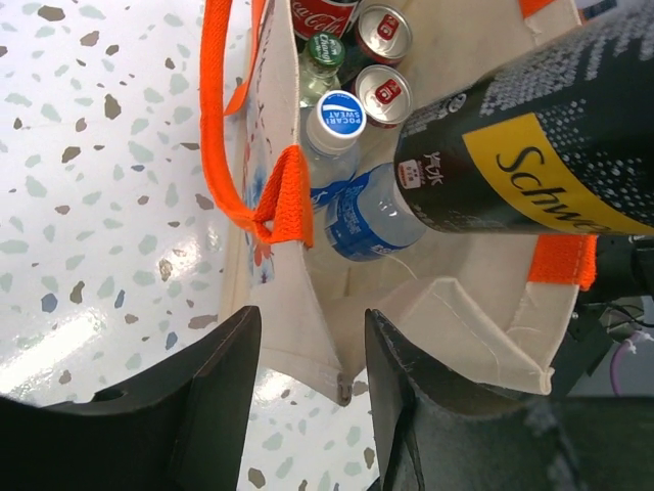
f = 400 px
Depth of pixel <101, 47> from the viewer? Reply in plain English.
That's 38.3 centimeters.

Could you estimate how far pixel <32, 30> is from the camera? Reply in plain English.
36.5 centimeters from the camera.

Let me know whether pixel <610, 295> is farther from the camera than 30 centimeters. Reply YES or NO.
YES

Based on this photo, what's the distance between pixel <101, 47> and pixel <610, 295>? Reply in plain English.
The distance is about 65.9 centimeters.

Which of pixel <527, 304> or pixel <402, 217> is the shorter distance from the camera? Reply in plain English.
Pixel <527, 304> is the nearer one.

Give an estimate of the distance between pixel <460, 311> and pixel <549, 322>. Reply in plain English.
Estimated: 6.1 centimeters.

